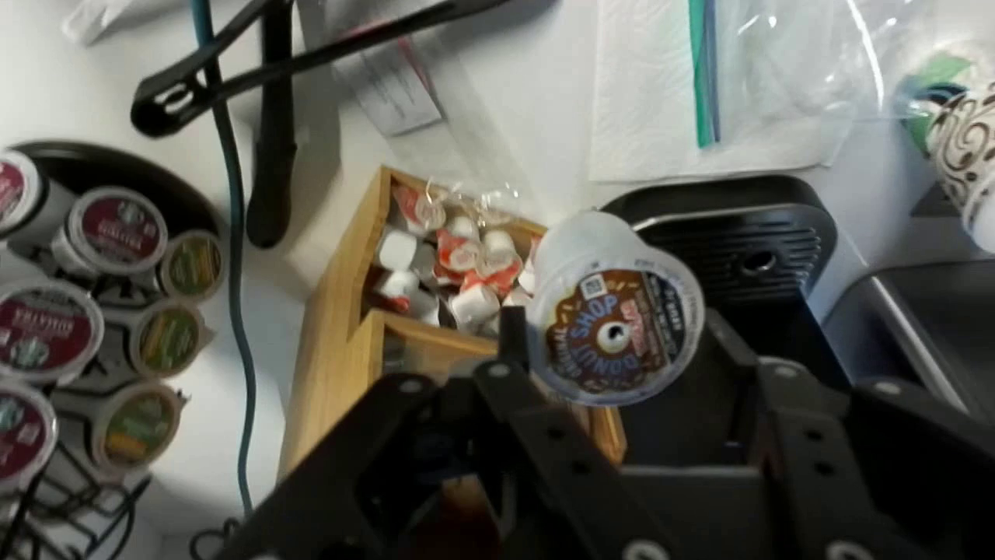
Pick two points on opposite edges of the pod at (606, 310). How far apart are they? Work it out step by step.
Real size ≈ 4.8 cm
Edge pixels: (533, 296), (702, 330)
Size in the image = √((702 − 533)² + (330 − 296)²) = 172 px
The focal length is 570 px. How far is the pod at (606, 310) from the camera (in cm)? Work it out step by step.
Depth = focal length × real size / size in the image = 570 × 4.8 / 172 = 15.9 cm
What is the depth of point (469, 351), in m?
0.341
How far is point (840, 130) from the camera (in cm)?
40.8
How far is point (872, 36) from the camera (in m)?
0.350
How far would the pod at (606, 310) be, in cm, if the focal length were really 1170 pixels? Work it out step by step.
Depth = focal length × real size / size in the image = 1170 × 4.8 / 172 = 32.7 cm
